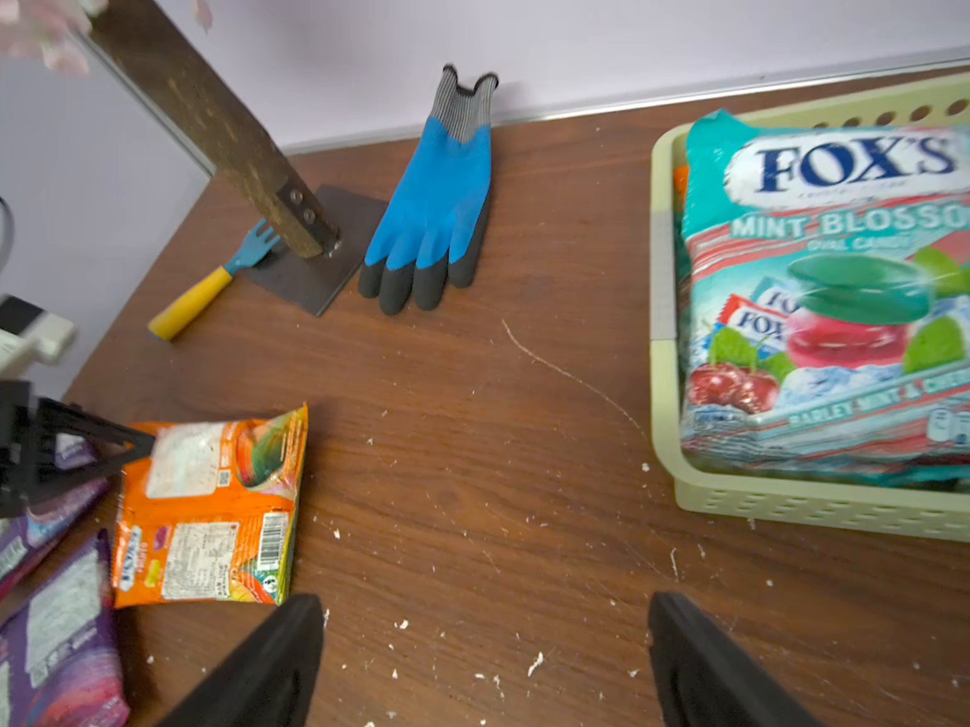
Should someone behind the camera, looking the same way, grab the packet at pixel 206,515 with their left or right hand to avoid reaching across their body?

left

Coming at the packet at pixel 206,515 from the side nearest the gripper: is that from the left or right in the image?

right

